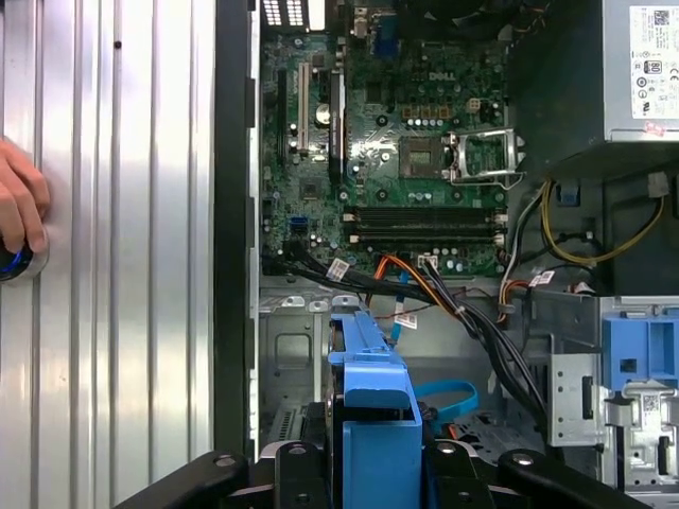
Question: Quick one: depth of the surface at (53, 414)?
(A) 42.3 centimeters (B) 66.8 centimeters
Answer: A

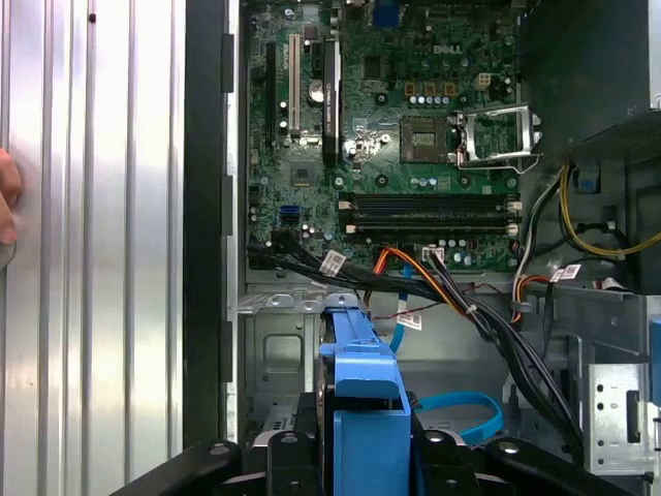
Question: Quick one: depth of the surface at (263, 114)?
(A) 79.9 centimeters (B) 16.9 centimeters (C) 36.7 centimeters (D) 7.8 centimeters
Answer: C

